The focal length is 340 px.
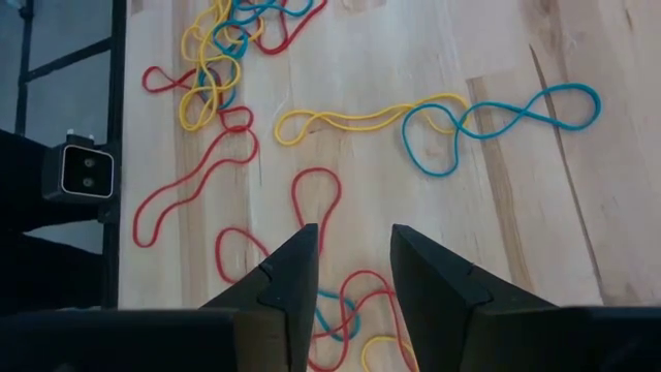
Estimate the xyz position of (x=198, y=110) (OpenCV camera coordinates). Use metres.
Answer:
(-0.119, -0.068, 0.307)

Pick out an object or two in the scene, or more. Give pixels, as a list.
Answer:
- red band (338, 190)

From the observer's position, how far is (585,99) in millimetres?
209

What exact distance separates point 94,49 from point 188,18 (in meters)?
1.75

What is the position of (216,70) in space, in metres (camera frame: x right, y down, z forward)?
(-0.103, -0.104, 0.309)

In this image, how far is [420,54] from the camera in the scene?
24.9 cm

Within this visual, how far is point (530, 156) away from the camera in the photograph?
0.701ft

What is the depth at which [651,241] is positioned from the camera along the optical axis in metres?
0.19

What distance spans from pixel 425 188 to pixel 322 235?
0.08 metres

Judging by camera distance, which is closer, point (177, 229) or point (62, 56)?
point (177, 229)

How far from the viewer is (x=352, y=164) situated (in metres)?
0.25

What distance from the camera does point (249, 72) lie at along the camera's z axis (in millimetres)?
297

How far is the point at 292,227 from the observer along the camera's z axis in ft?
0.84

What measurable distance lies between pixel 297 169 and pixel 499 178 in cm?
14.3

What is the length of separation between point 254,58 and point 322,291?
20.6 cm

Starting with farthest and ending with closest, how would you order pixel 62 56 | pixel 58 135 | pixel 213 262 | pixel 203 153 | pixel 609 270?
pixel 62 56 → pixel 58 135 → pixel 203 153 → pixel 213 262 → pixel 609 270

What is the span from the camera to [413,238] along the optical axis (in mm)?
94

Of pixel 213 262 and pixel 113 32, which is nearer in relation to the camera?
pixel 213 262
